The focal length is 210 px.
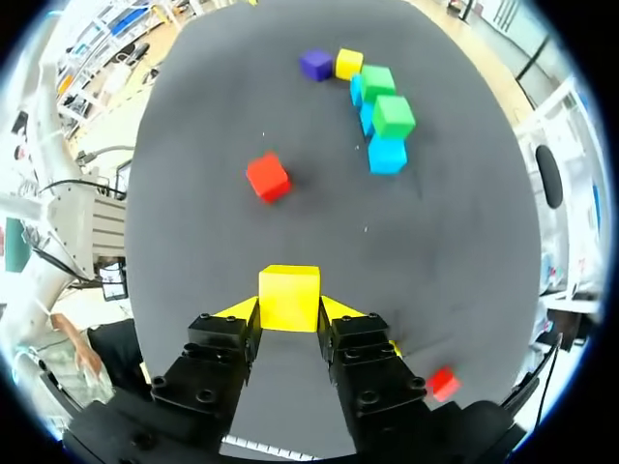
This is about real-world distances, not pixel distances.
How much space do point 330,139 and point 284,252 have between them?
12.7 cm

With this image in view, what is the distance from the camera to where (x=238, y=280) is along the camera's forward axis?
194mm

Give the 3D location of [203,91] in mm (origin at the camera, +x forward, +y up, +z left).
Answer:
(233, 200, 138)

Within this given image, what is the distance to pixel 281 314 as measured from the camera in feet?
0.309

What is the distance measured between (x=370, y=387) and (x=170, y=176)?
0.900 feet

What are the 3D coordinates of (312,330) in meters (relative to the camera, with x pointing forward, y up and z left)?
(0.093, -0.052, -0.008)

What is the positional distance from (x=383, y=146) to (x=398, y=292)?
0.463 feet

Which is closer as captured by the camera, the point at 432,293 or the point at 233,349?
the point at 233,349

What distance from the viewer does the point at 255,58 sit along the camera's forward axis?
233 mm

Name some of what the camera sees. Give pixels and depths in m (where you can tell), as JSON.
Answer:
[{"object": "yellow cube", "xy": [290, 290], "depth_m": 0.094}, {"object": "purple cube", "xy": [316, 65], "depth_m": 0.187}, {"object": "spare red cube", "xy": [443, 382]}, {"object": "worktop", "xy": [193, 115], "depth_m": 0.228}]

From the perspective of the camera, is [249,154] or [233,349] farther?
[249,154]

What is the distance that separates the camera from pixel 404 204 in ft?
0.614

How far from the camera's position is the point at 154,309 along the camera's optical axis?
0.199 meters

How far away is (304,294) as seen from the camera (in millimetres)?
94

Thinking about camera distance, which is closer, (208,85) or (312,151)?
(312,151)

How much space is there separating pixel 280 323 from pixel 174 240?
177 mm

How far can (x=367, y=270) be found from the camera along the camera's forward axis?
0.603ft

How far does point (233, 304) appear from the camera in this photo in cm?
19.2
